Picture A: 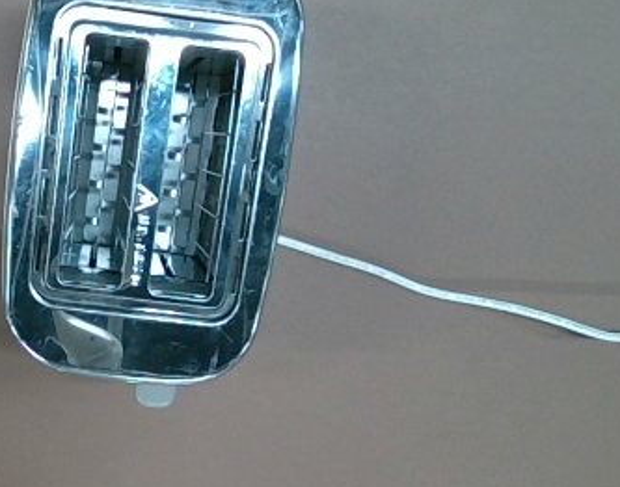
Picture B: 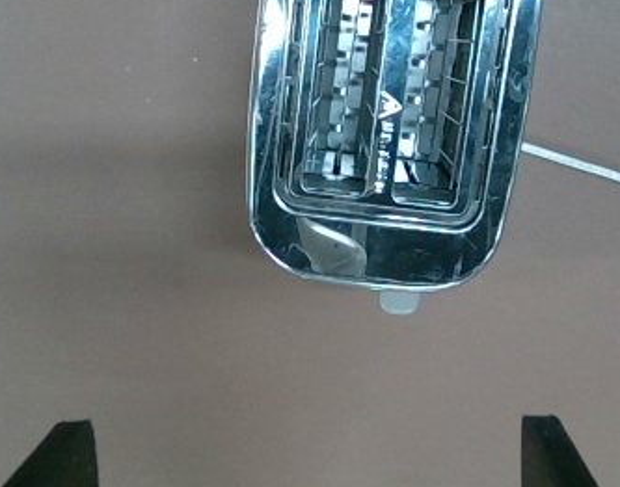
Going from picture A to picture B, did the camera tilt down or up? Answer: down
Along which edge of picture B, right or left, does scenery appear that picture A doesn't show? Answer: left
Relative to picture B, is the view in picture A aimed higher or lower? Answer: higher
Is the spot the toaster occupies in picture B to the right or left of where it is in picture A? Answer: right
